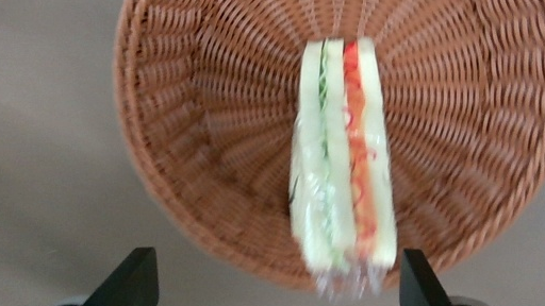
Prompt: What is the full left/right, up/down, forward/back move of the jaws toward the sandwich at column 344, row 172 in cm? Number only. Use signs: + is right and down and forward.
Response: (3.0, -1.5, 6.7)

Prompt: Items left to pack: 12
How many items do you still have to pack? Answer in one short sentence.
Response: I still have 12 items to pack.

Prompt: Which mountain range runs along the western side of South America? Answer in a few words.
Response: The Andes

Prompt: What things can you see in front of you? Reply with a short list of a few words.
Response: Wicker basket, wrapped sandwich, gripper fingers

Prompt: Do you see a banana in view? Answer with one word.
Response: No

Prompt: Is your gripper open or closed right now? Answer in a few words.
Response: It is open

